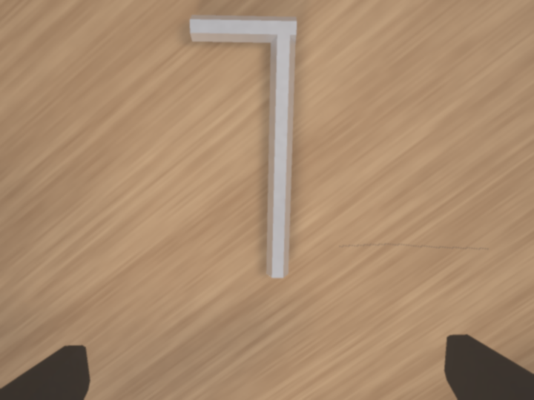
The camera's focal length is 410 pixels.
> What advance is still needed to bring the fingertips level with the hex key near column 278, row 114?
0.047 m
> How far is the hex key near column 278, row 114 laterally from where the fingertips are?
right 0.004 m
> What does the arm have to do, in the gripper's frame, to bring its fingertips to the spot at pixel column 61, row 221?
left 0.074 m / up 0.020 m / forward 0.055 m
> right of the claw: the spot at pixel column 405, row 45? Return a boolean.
true
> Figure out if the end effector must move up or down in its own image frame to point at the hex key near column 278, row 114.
up
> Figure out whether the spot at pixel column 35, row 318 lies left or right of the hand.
left
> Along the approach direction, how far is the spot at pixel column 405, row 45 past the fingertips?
0.054 m
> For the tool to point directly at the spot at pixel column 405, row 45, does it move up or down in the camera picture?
up
